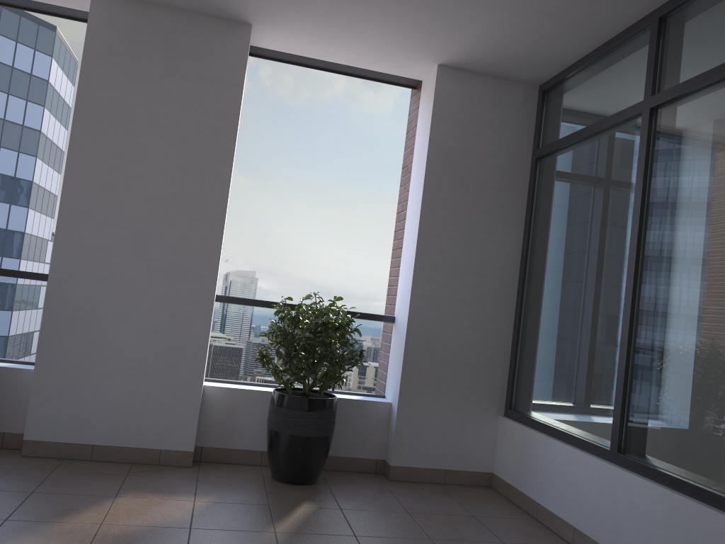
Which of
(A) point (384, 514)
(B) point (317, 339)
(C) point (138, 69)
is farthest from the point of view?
(C) point (138, 69)

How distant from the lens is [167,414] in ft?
13.0

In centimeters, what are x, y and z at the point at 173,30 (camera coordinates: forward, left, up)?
(405, 122, 156)

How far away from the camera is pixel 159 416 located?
3.95m

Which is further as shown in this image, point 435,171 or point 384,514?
point 435,171

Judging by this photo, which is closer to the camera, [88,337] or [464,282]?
[88,337]

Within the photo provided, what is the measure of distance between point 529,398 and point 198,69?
3.06 m

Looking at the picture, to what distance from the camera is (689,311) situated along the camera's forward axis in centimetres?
285

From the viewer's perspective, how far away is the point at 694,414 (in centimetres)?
274

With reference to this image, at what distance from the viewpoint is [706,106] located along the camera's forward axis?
9.57 feet

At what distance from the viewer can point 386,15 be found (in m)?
3.80

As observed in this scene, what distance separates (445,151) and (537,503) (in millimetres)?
2376

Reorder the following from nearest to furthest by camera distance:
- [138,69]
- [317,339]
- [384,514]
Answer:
[384,514], [317,339], [138,69]

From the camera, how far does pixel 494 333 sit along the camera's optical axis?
445 centimetres

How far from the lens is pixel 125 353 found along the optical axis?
3.91 metres

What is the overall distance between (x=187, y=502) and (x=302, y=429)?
2.61 ft

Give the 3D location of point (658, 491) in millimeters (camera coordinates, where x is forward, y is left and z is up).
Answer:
(2800, -1322, -980)

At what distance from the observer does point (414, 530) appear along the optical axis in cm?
331

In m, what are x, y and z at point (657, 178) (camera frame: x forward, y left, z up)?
(3.19, -1.50, 0.48)

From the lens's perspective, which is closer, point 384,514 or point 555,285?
point 384,514

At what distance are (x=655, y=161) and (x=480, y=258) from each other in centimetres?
147

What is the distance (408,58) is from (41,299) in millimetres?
2964

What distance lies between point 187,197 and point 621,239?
2621 millimetres
